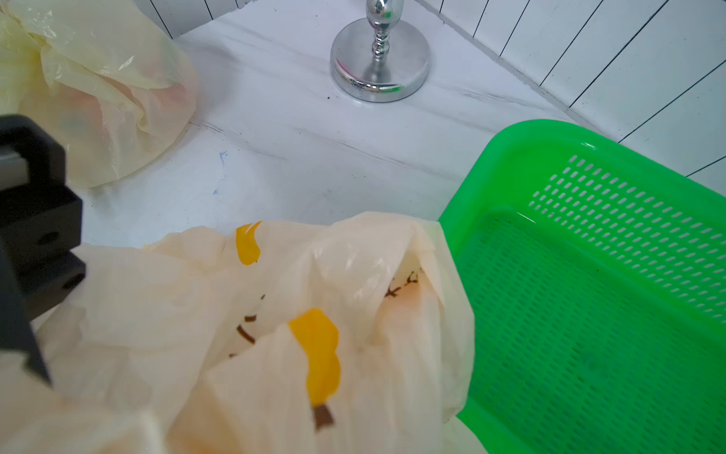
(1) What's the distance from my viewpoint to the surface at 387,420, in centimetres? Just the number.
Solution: 7.2
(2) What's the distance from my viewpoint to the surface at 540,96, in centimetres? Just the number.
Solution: 42.0
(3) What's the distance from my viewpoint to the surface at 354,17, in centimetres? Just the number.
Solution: 46.5
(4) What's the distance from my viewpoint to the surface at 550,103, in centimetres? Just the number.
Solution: 41.6
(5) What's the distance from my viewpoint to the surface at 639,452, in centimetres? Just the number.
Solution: 24.8
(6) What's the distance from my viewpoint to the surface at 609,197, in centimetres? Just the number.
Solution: 26.5
